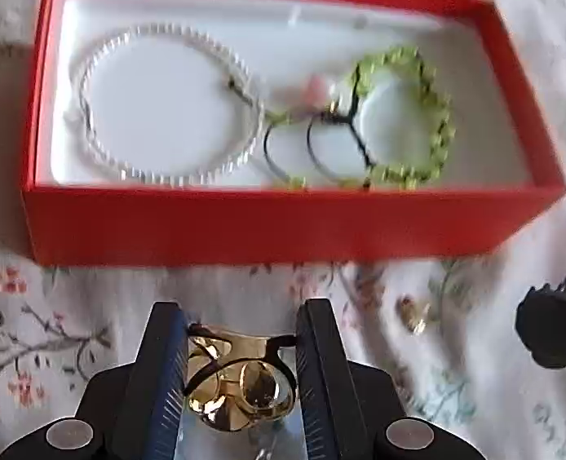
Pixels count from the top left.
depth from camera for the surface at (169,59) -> 187mm
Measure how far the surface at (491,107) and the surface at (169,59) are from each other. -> 122mm
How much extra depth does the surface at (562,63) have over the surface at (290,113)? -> 102mm
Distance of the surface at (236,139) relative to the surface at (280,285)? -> 55mm
